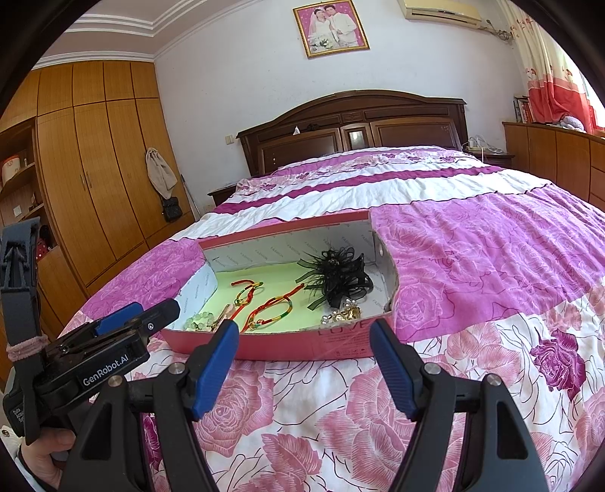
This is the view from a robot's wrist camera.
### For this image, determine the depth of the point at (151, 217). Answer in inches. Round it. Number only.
73

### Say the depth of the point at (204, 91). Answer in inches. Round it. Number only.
67

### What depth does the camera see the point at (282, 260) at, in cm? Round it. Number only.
35

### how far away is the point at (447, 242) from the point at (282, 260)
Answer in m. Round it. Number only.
0.26

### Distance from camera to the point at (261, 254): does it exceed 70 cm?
No.

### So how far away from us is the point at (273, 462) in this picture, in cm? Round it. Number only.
12

